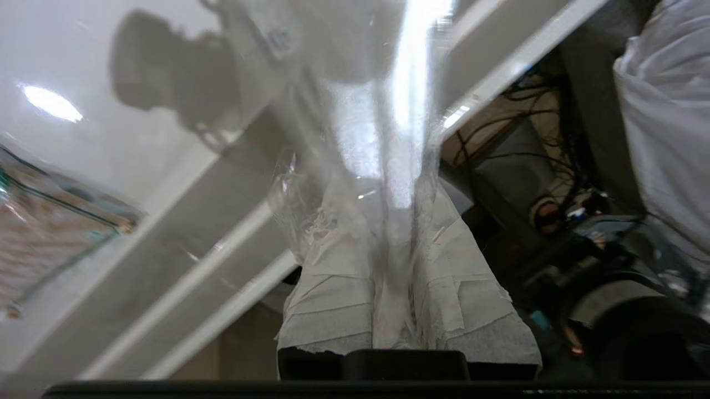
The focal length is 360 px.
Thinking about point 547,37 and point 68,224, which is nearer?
point 547,37

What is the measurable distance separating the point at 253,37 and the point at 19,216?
29.0 centimetres

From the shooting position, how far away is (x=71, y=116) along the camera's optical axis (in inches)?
13.29

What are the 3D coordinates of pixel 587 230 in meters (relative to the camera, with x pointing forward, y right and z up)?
(0.312, 0.203, -0.027)

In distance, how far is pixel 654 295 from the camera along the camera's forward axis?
10.48 inches

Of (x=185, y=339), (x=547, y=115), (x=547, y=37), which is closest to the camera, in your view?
(x=547, y=37)

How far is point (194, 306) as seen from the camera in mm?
334

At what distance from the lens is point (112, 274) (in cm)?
47.5

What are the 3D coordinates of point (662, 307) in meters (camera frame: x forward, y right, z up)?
(0.254, 0.220, -0.077)

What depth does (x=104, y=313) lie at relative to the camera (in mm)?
460

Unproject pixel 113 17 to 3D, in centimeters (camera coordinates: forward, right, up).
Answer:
(30.0, -20.5, 15.4)

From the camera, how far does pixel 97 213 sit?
39.8cm

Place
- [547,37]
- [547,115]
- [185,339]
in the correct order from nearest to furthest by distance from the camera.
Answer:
[547,37] → [185,339] → [547,115]

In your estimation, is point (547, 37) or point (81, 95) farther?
point (81, 95)

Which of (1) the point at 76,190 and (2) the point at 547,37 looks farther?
(1) the point at 76,190

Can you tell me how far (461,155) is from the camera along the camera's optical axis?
1036mm

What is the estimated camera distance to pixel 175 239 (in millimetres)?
444

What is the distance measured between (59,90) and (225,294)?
9.36 inches

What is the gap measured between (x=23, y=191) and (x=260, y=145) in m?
0.236

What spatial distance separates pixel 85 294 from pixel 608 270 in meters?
0.626

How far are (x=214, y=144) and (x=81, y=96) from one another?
0.417 ft

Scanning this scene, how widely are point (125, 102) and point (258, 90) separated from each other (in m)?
0.127

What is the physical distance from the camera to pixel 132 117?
0.357 m
